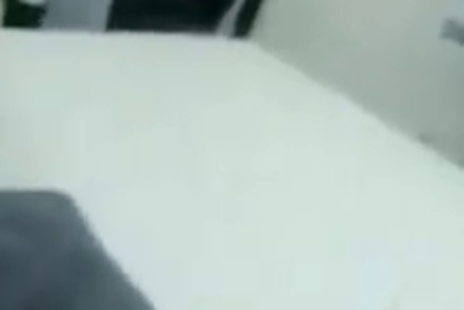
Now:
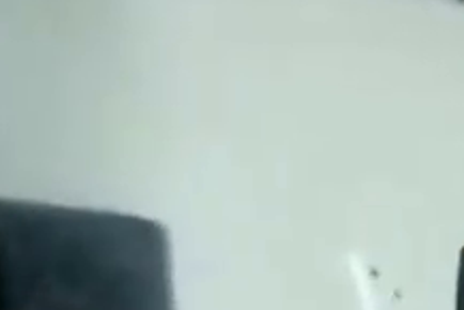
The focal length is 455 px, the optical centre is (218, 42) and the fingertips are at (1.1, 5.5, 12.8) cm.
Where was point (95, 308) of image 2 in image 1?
[55, 302]
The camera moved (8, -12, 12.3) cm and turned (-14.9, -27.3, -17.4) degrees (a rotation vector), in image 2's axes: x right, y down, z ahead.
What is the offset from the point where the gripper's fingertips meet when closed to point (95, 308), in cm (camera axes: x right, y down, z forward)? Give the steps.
In image 1: (55, 302)
Lens distortion: too large to triangulate
Depth by eye ≈ 25.0 cm
Right of the camera ≈ -8.0 cm
Down from the camera ≈ 17.3 cm
Offset = (right, down, depth) - fingertips = (-8.0, 17.3, 25.0) - (1.1, 5.5, 12.8) = (-9.1, 11.8, 12.2) cm
Between the fingers? no
